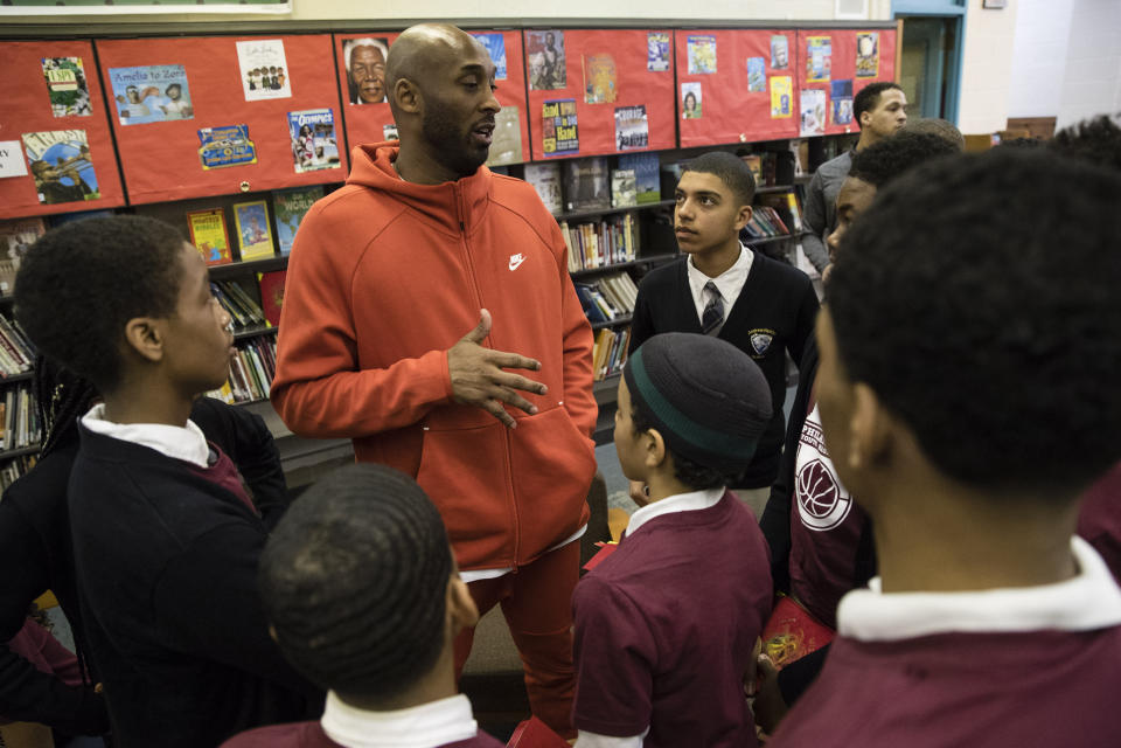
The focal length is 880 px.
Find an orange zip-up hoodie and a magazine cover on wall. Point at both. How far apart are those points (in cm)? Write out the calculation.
Orange zip-up hoodie: pixel (402, 340), depth: about 162.8 cm
Magazine cover on wall: pixel (151, 94), depth: about 293.3 cm
Difference in the image plane: about 138.8 cm
Depth difference = 293.3 - 162.8 = 130.5 cm
Straight-line distance = sqrt(difference in the image plane^2 + depth difference^2) = sqrt(138.8^2 + 130.5^2) = 190.5 cm
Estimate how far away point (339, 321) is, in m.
1.583
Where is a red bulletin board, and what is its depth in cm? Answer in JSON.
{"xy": [222, 106], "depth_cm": 305.7}
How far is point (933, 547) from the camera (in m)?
0.758
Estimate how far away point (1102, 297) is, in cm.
66.6
